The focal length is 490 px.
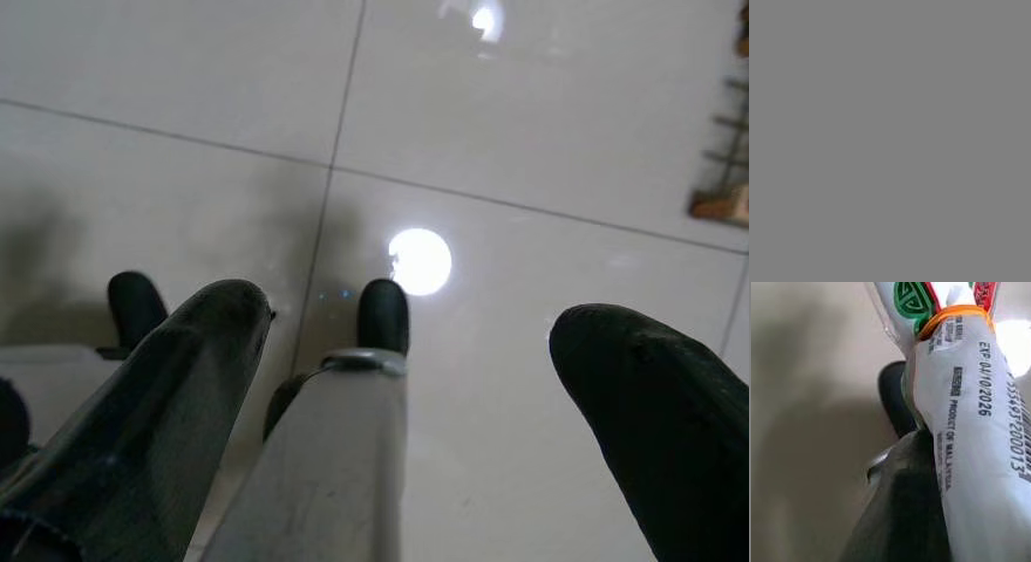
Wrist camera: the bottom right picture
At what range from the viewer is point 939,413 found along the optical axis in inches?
2.96

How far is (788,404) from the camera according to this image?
64.3cm

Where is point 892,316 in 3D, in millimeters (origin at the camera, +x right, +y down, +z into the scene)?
(0, -26, 119)

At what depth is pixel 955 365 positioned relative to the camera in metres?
0.082

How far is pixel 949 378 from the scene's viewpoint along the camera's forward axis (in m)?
0.080

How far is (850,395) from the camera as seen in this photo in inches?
24.98

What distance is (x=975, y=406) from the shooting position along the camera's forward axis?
7.3cm

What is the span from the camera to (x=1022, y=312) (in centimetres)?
60.2

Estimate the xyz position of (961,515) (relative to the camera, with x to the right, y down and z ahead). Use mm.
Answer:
(9, 12, 63)

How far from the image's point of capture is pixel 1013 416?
0.072 m

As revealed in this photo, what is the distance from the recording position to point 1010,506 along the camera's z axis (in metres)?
0.062

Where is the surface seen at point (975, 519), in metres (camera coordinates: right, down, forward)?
(0.011, 0.013, 0.062)

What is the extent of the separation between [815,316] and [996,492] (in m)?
0.587
